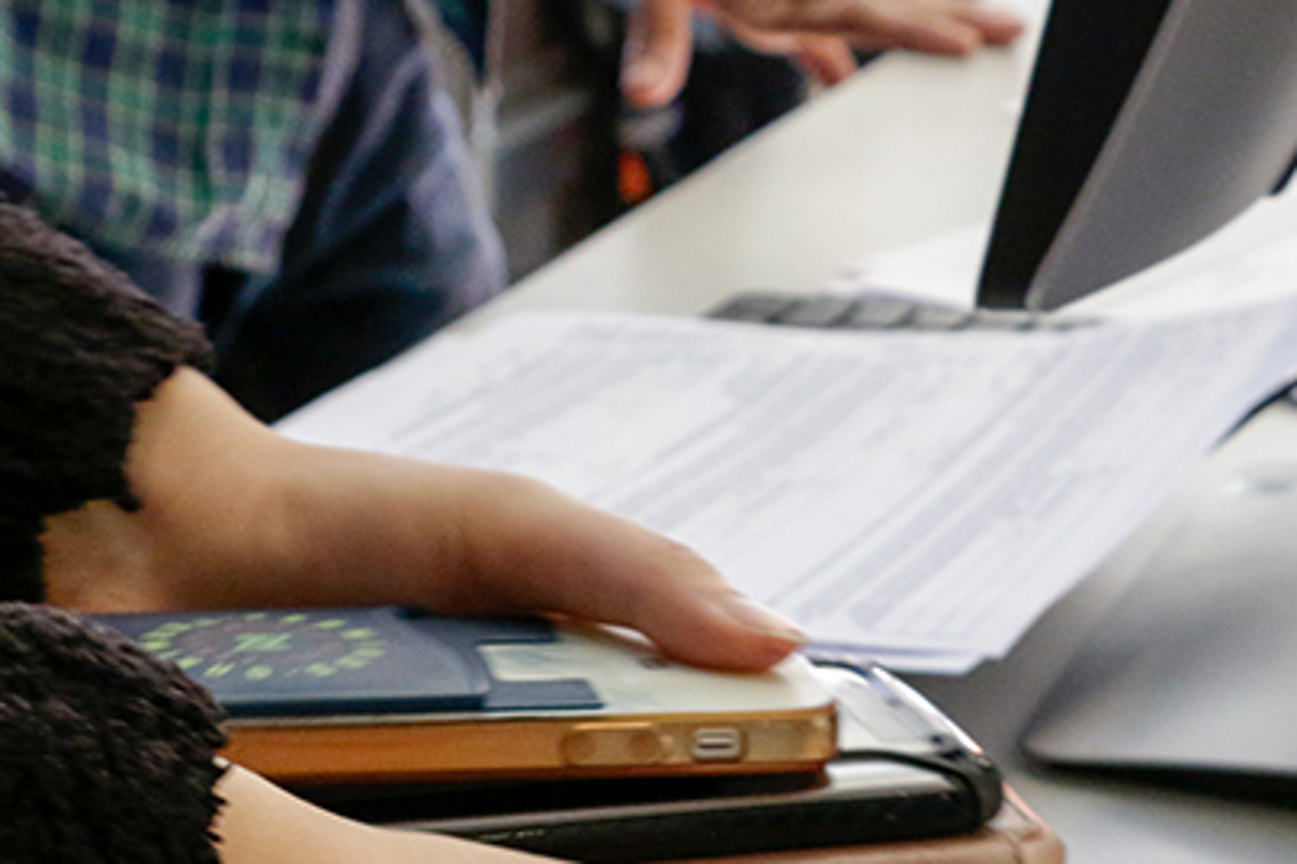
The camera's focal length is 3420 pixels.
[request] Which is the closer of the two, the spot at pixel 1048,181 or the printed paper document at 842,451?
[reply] The spot at pixel 1048,181 is closer to the camera.
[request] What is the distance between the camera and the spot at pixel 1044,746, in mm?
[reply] 709 mm or so.
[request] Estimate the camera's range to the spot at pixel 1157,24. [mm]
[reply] 627 mm or so.
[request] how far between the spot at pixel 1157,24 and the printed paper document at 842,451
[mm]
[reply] 214 mm or so.
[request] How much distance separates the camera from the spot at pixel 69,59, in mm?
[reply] I'd say 1015 mm.
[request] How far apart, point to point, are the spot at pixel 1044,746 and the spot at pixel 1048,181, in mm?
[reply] They're about 120 mm apart.
